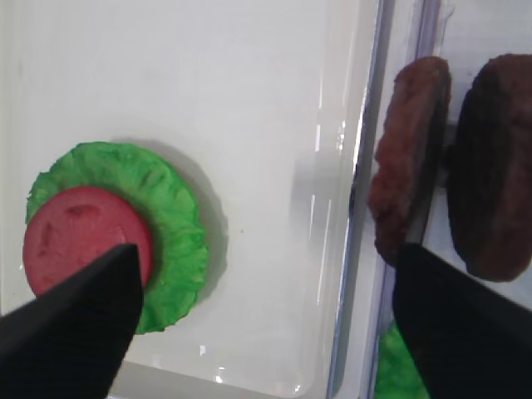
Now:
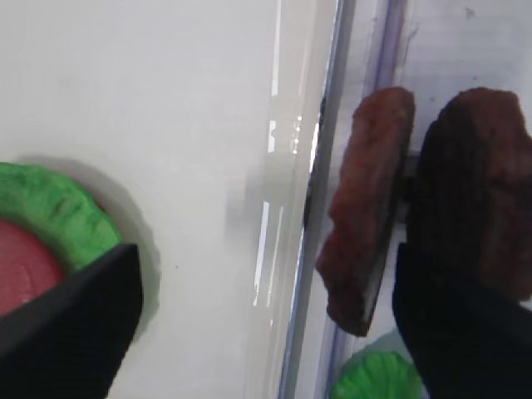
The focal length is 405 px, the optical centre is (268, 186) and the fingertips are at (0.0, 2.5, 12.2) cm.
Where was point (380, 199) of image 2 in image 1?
[417, 142]
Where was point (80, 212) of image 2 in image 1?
[164, 181]
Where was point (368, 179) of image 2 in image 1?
[407, 127]
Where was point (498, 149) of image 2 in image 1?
[518, 96]
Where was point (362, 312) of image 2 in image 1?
[404, 235]
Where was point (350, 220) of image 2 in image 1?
[392, 160]
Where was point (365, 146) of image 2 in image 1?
[404, 101]
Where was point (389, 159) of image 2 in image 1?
[425, 109]
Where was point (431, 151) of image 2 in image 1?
[466, 116]
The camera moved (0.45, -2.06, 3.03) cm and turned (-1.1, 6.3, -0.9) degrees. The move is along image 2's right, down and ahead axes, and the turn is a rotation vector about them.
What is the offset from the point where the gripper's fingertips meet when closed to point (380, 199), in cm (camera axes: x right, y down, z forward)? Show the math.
Match in image 1: (417, 142)
Lens distortion: small
Without the rotation = (417, 142) rotated by (1.1, -6.3, 0.9) degrees = (369, 138)
Shift in y = 138 − 199 = -61 px
Pixels from centre = 138 − 186 = -48 px
Depth = (focal length × move down − pixels from centre × move ahead) ÷ shift = (405 × (-2.06) − (-48) × 3.03) ÷ (-61) = (-834.3 − (-145.44)) ÷ (-61) = -688.86 ÷ (-61) = 11.3 cm
Right of the camera = (x − centre x) × depth ÷ focal length = (380 − 268) × 11.3 ÷ 405 = 3.1 cm
Down from the camera = (y − centre y) × depth ÷ focal length = (199 − 186) × 11.3 ÷ 405 = 0.4 cm
Offset = (right, down, depth) − fingertips = (3.1, 0.4, 11.3) − (0.0, 2.5, 12.2) = (3.1, -2.1, -0.9) cm
If I closed now, would that point be between the fingertips? no
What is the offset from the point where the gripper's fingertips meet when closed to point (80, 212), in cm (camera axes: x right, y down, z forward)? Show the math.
Match in image 1: (164, 181)
Lens distortion: small
Without the rotation = (164, 181) rotated by (1.1, -6.3, 0.9) degrees = (115, 171)
Shift in y = 171 − 212 = -41 px
Pixels from centre = 171 − 186 = -15 px
Depth = (focal length × move down − pixels from centre × move ahead) ÷ shift = (405 × (-2.06) − (-15) × 3.03) ÷ (-41) = (-834.3 − (-45.45)) ÷ (-41) = -788.85 ÷ (-41) = 19.2 cm
Right of the camera = (x − centre x) × depth ÷ focal length = (80 − 268) × 19.2 ÷ 405 = -8.9 cm
Down from the camera = (y − centre y) × depth ÷ focal length = (212 − 186) × 19.2 ÷ 405 = 1.2 cm
Offset = (right, down, depth) − fingertips = (-8.9, 1.2, 19.2) − (0.0, 2.5, 12.2) = (-8.9, -1.3, 7.0) cm
If I closed now, would that point be between the fingertips? no
